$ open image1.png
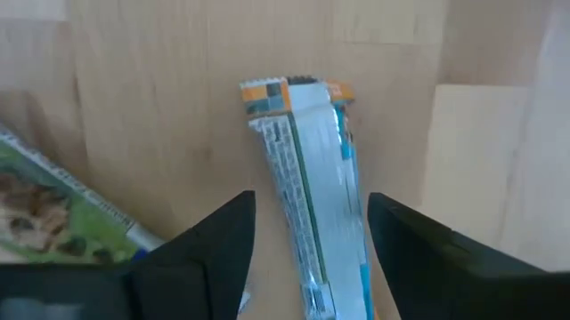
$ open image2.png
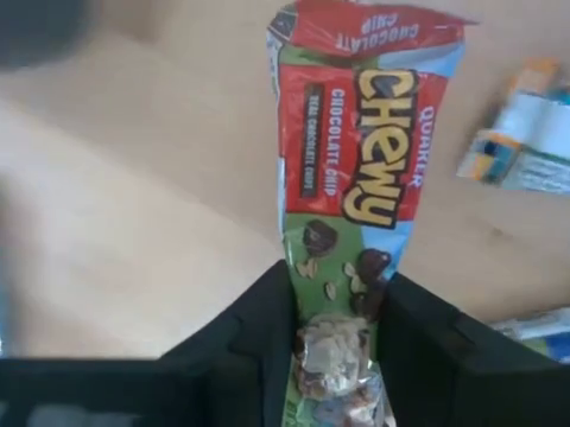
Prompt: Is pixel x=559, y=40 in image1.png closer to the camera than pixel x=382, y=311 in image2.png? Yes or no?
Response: No

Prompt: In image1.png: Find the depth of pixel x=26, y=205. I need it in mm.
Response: 94

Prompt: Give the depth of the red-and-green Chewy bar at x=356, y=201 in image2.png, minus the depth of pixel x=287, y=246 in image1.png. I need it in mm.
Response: -51

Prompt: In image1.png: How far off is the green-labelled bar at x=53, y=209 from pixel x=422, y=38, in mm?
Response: 151

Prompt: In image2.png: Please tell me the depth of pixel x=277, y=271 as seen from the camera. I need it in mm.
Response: 90

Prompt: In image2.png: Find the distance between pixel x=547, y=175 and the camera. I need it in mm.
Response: 119

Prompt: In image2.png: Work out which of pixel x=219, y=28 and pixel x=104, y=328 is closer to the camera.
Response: pixel x=219, y=28

